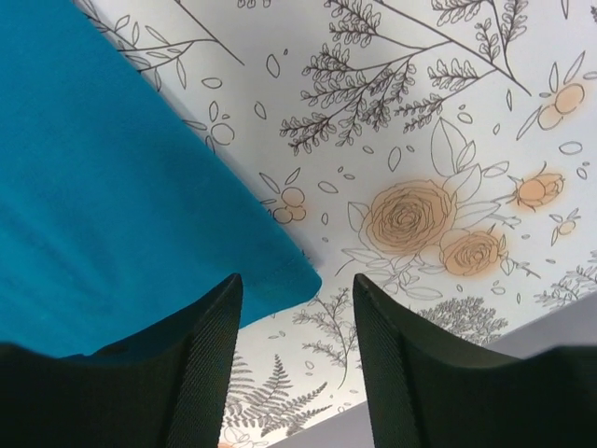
What distance is the point at (316, 132) from the camera at?
=> 0.132 m
what depth is the point at (269, 204) at
=> 0.148 m
How far back from the lens is the point at (495, 273)?
=> 0.181 m
How much farther than the point at (77, 69) is the point at (478, 152) from the camera?
=> 0.029 m
What distance separates the point at (255, 136) from the camera?
=> 0.131 m
Tell me how far into the scene the point at (341, 364) sits, measured from the camera.
=> 0.218 m
The point at (478, 152) to the point at (269, 204), how far?
=> 0.085 m
